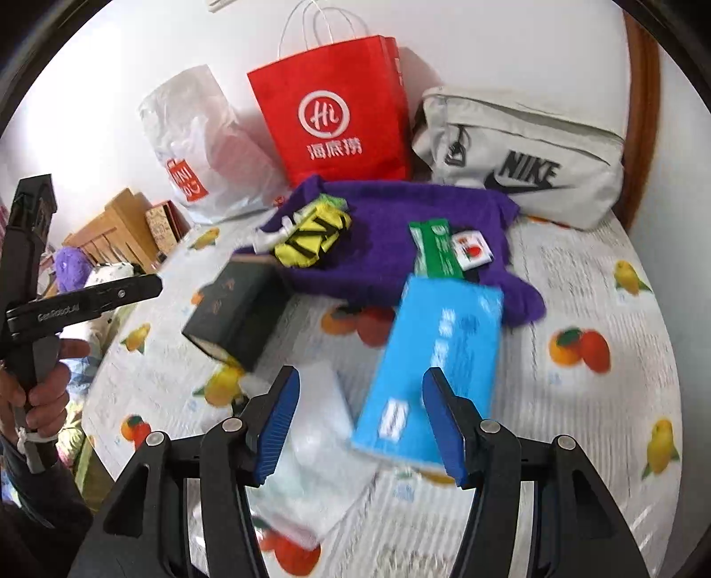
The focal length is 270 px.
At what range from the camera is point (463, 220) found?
0.359 m

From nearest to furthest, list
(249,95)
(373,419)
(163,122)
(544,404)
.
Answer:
(373,419)
(544,404)
(163,122)
(249,95)

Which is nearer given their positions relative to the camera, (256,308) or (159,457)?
(159,457)

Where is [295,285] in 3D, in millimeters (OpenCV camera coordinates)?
(-80, -21, 327)

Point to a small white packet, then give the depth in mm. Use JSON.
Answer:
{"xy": [473, 249], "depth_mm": 301}

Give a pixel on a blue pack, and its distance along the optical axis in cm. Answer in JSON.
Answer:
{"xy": [415, 355], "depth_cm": 19.5}

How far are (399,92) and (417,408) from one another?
44.4 cm

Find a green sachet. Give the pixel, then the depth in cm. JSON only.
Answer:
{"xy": [433, 249], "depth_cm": 32.4}

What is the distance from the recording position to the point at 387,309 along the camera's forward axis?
30.0 cm

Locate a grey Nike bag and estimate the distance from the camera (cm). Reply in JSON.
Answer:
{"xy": [525, 156], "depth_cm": 29.0}

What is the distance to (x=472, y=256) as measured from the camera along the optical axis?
11.73 inches

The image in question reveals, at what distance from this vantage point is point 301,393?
22.2 cm

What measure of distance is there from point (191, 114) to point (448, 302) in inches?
19.01

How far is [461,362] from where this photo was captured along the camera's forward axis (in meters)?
0.182

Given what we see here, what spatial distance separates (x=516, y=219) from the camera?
0.351m

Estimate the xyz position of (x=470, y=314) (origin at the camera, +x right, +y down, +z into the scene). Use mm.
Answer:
(86, 10, 204)

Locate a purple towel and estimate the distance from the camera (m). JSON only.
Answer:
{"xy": [391, 227], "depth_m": 0.381}

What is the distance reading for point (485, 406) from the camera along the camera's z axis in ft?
0.529

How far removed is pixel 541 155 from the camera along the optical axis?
0.915 ft

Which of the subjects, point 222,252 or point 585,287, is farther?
point 222,252

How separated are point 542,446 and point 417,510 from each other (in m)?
0.157

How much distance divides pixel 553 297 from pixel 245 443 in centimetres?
32.2
